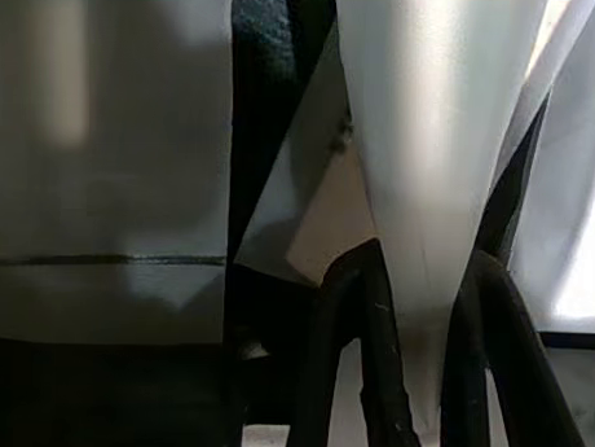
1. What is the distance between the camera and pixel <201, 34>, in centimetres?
13 cm
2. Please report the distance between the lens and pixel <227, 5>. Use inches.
5 in
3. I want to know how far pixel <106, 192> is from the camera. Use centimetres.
14 cm
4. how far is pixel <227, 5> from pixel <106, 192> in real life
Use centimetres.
4 cm
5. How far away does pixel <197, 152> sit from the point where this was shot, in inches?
6 in
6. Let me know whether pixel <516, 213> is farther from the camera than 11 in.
No
